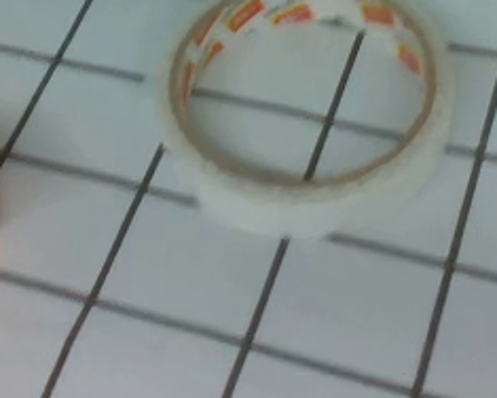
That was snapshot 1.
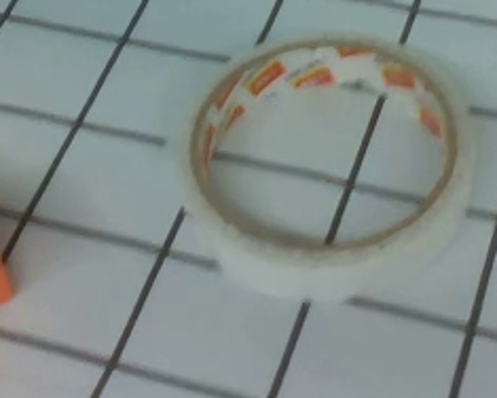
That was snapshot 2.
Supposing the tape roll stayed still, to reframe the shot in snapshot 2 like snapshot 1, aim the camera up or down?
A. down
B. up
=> A.
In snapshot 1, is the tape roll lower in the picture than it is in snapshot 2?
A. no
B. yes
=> A.
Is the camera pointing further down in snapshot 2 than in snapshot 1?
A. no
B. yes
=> A.
